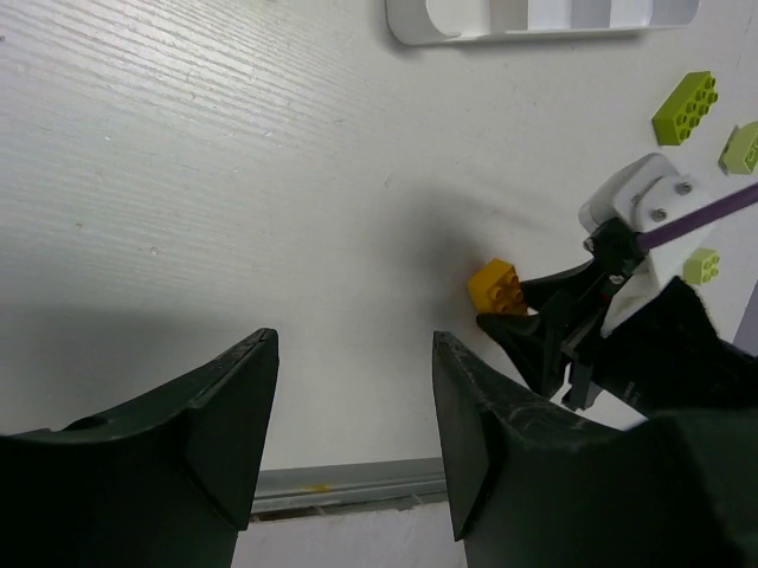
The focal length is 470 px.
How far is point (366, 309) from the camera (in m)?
0.313
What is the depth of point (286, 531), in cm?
32.2
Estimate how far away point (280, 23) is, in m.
0.237
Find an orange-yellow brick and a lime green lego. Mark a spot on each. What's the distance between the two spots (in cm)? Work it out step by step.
Orange-yellow brick: at (493, 286), depth ≈ 33.1 cm
Lime green lego: at (680, 115), depth ≈ 40.9 cm
Gap across the image ≈ 24.3 cm
Depth gap = 40.9 − 33.1 = 7.8 cm
Total distance = √(gap across the image² + depth gap²) = √(24.3² + 7.8²) = 25.5 cm
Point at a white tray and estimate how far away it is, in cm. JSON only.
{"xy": [419, 23], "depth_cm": 24.8}
